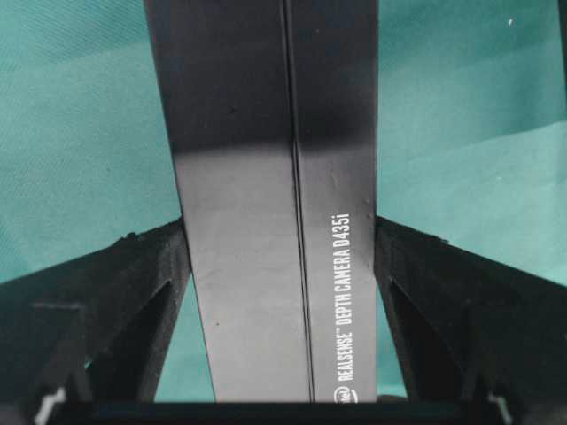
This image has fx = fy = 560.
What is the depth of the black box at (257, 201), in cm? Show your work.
True size ≈ 5.0 cm
Edge pixels: (180, 201), (376, 201)
Size in pixels = 376 − 180 = 196 px
Depth = focal length × true size ÷ size in pixels = 560 × 5.0 ÷ 196 = 14.3 cm
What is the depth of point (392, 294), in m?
0.141
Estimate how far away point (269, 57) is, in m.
0.129
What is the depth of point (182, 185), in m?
0.142
